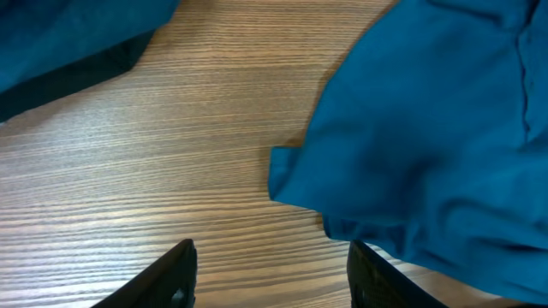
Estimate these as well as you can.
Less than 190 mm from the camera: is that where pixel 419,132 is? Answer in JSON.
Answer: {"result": false}
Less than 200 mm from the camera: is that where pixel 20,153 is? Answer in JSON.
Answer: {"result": false}
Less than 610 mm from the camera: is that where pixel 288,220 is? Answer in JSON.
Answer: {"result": true}
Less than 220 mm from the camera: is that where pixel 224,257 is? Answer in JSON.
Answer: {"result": false}
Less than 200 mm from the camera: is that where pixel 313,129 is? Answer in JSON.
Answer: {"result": false}
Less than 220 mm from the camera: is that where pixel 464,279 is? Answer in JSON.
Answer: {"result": false}
